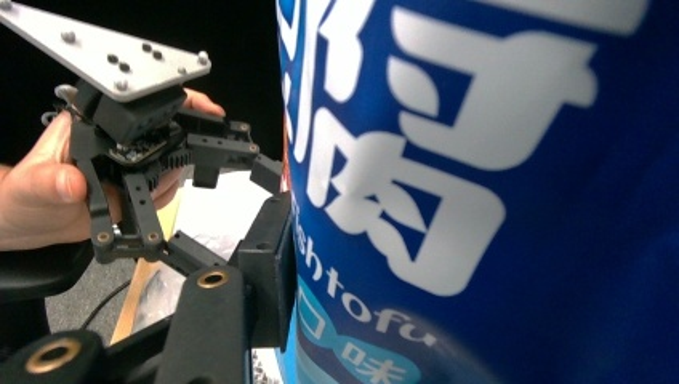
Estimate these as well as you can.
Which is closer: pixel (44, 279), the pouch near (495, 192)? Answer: the pouch near (495, 192)
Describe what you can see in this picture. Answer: A blue package with large white characters fills the right side of the view next to black gripper parts, while a hand on the left holds a black mechanical gripper with a pale plate on top.
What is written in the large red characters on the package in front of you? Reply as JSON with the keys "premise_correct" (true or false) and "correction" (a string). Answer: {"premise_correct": false, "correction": "The large characters on the package are white, not red."}
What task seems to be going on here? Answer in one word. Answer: Grasping
